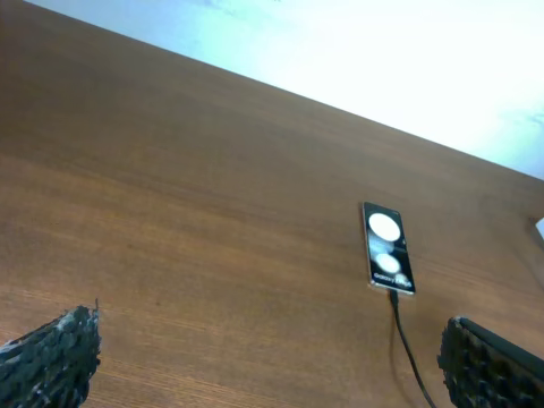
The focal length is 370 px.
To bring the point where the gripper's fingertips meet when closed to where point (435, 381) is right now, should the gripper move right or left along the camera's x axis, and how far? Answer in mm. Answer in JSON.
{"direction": "right", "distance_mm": 201}

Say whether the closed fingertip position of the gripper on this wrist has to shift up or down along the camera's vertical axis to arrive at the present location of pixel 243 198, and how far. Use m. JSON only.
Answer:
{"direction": "up", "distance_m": 0.042}

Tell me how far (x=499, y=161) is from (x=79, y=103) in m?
0.946

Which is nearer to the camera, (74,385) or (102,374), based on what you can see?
(74,385)

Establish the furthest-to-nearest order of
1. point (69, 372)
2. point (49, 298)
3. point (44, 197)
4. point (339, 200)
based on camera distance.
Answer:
point (339, 200) > point (44, 197) > point (49, 298) > point (69, 372)

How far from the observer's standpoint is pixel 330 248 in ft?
1.777

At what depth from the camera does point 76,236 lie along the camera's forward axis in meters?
0.427

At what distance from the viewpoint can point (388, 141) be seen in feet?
2.694

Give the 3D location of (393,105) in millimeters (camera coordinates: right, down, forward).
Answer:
(281, -226, 841)

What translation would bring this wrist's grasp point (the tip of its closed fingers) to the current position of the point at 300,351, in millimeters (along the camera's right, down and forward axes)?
(32, 135, 322)

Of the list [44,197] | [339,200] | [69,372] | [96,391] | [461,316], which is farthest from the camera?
[339,200]

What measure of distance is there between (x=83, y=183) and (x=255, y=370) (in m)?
0.320

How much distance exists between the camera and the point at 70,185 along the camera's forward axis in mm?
473

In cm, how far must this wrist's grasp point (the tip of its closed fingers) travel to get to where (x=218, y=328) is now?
33.3

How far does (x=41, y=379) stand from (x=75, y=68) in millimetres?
694

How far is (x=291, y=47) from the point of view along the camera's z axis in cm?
76.8

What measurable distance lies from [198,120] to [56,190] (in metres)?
0.271

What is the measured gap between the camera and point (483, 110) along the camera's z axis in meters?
0.830

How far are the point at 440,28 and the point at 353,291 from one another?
0.561 metres

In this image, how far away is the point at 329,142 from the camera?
740mm

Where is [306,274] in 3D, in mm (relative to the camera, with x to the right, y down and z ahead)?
(47, 95, 494)

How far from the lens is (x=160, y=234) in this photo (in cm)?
46.6

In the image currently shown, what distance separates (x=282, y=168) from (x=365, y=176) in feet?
0.562

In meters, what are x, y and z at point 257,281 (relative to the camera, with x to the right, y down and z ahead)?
(-0.018, 0.098, 0.463)

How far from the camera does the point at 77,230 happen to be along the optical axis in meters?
0.433

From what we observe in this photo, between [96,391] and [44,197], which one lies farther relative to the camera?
[44,197]

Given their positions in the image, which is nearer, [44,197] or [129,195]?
[44,197]
